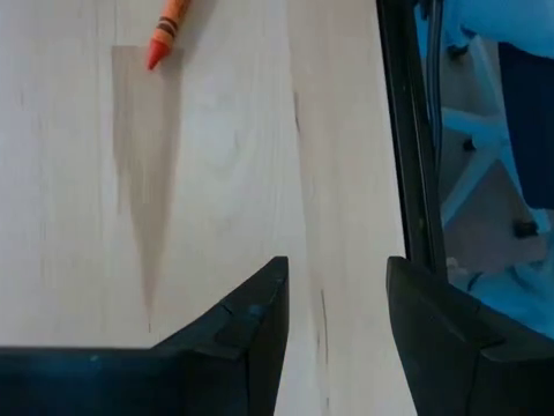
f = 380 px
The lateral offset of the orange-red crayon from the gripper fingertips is 76 millimetres to the left.
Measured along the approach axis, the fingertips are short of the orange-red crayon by 86 millimetres.
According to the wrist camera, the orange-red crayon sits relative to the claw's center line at 71 millimetres up.
